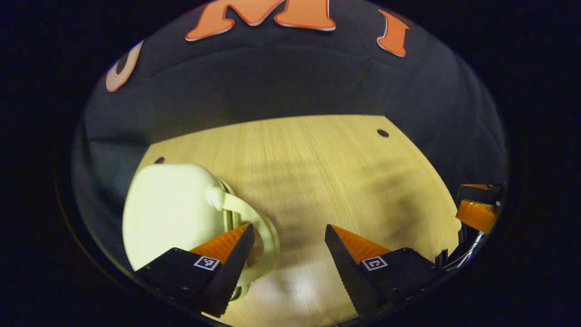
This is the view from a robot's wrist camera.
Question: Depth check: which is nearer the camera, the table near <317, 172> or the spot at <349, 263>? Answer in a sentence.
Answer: Depth-wise, of the table near <317, 172> and the spot at <349, 263>, the nearer is the spot at <349, 263>.

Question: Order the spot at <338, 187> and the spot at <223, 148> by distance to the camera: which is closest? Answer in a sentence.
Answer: Comparing how far the spot at <338, 187> and the spot at <223, 148> are from the camera, the nearer is the spot at <338, 187>.

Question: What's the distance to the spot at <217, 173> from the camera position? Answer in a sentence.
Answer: In camera coordinates, the spot at <217, 173> has a depth of 37.2 cm.

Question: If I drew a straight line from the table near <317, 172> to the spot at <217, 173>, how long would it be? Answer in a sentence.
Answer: As the crow flies, the table near <317, 172> to the spot at <217, 173> is 27.8 cm.

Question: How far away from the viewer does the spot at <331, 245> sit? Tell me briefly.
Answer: The depth of the spot at <331, 245> is 12.6 cm.

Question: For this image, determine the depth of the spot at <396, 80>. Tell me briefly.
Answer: The spot at <396, 80> sits 34.0 cm from the camera.

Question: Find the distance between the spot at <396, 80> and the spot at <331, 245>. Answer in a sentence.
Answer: In the real scene, the spot at <396, 80> and the spot at <331, 245> are separated by 62.8 cm, point to point.

